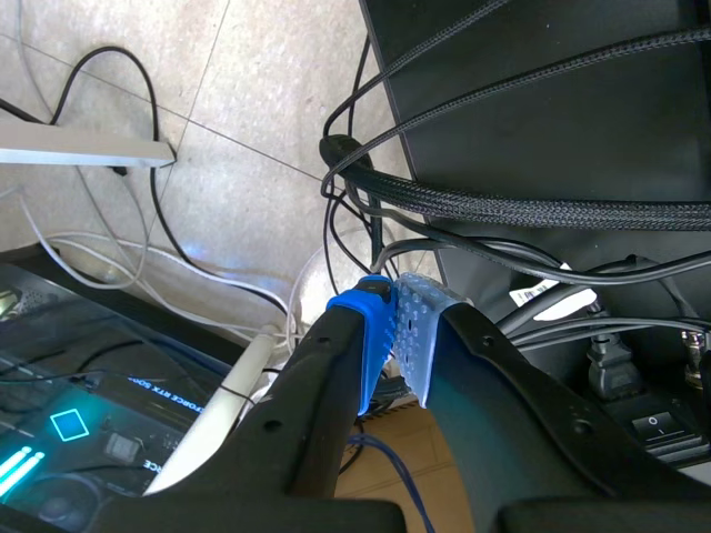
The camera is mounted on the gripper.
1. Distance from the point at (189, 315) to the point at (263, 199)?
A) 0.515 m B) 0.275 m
B
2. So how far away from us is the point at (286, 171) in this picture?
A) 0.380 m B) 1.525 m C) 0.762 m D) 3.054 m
C
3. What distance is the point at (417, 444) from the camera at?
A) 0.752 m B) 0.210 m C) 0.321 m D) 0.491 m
A
